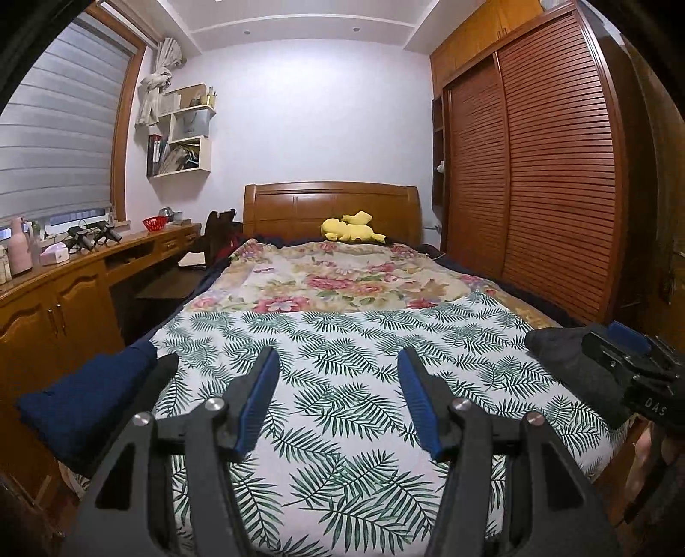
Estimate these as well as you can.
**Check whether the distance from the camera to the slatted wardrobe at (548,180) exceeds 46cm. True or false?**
True

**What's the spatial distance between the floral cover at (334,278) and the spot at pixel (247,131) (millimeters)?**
~1593mm

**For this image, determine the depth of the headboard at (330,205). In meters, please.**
About 2.056m from the camera.

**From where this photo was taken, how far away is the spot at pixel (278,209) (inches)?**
It's roughly 79.6in from the lens.

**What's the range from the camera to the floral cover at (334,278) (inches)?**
I'd estimate 52.2in.

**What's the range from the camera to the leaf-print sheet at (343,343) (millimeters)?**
Maybe 711mm.

